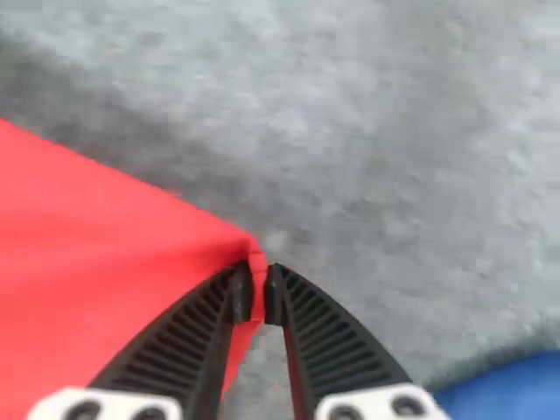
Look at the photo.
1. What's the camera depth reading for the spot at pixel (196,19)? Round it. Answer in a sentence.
The distance between the lens and the spot at pixel (196,19) is 14cm.
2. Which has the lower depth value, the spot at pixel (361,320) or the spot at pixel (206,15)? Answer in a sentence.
Comparing how far the spot at pixel (361,320) and the spot at pixel (206,15) are from the camera, the nearer is the spot at pixel (206,15).
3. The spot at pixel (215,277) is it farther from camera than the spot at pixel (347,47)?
No.
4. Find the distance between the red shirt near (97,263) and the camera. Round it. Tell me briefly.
The depth of the red shirt near (97,263) is 14cm.
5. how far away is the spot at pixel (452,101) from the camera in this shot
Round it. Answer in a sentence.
The camera sees the spot at pixel (452,101) at a depth of 17cm.
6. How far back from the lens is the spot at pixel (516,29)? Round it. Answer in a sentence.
The distance between the lens and the spot at pixel (516,29) is 17cm.
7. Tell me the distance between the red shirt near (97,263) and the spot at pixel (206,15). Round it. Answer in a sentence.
The red shirt near (97,263) and the spot at pixel (206,15) sit about 10cm from each other.
